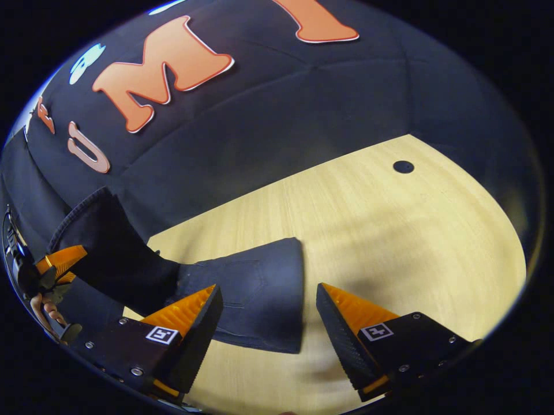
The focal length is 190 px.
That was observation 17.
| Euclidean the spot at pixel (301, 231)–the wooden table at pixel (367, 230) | 13.4 centimetres |
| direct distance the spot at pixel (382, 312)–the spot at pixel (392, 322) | 2.0 centimetres |
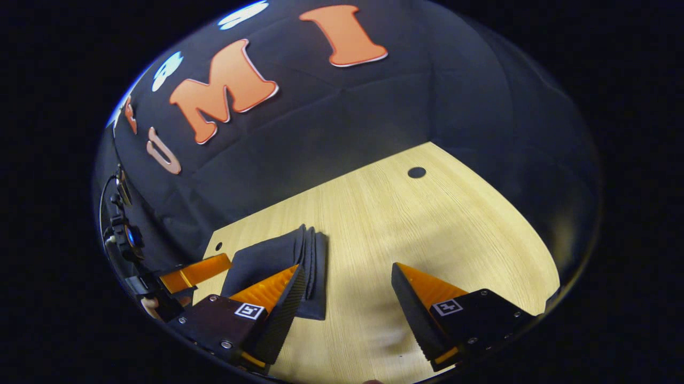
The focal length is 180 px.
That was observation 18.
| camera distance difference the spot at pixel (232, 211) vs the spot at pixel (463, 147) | 17.9 centimetres |
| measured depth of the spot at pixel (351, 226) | 39.9 centimetres |
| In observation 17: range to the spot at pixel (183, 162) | 47.6 centimetres |
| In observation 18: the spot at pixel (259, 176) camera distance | 56.3 centimetres |
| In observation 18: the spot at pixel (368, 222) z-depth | 38.7 centimetres |
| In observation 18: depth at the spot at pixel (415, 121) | 45.9 centimetres |
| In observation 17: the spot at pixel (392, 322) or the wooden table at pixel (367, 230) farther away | The wooden table at pixel (367, 230) |
